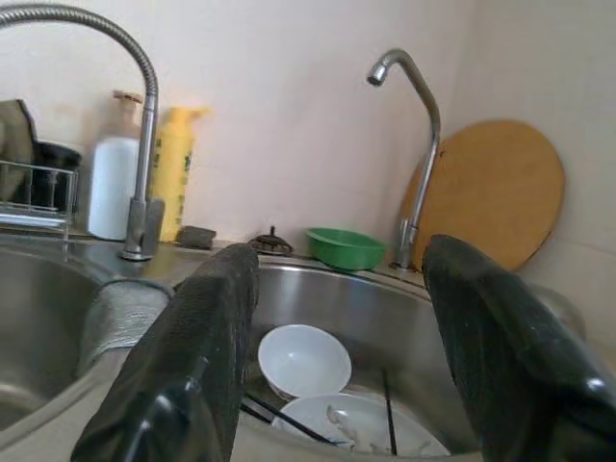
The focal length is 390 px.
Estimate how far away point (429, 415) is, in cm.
49.9
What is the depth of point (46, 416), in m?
0.202
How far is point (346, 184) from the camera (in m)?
0.735
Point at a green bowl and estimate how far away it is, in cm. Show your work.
Position in the image: (349, 250)
Edge pixels: (309, 241), (381, 259)
Apparent size = sqrt((381 - 309)^2 + (259 - 241)^2) = 74 px
Actual size ≈ 12.2 cm
Distance = focal length * actual size / apparent size = 390 * 12.2 / 74 = 64.3 cm
